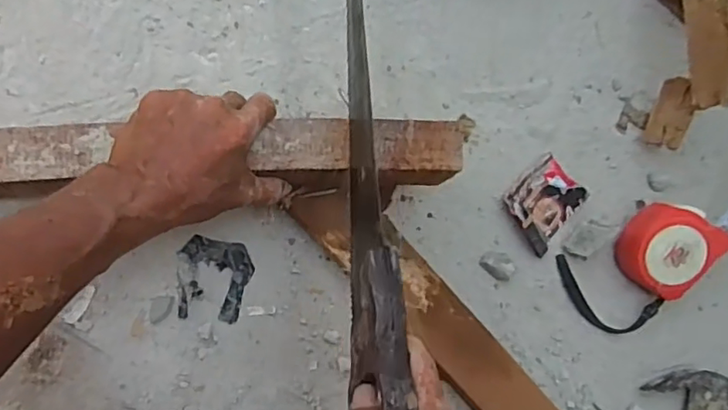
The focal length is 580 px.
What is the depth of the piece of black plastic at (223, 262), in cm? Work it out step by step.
Opposite edges: (223, 240), (223, 322)
Physical size ≈ 6.8 cm
Size in the image = 322 - 240 = 82 px
Distance from the camera = focal length × physical size / size in the image = 580 × 6.8 / 82 = 48.1 cm
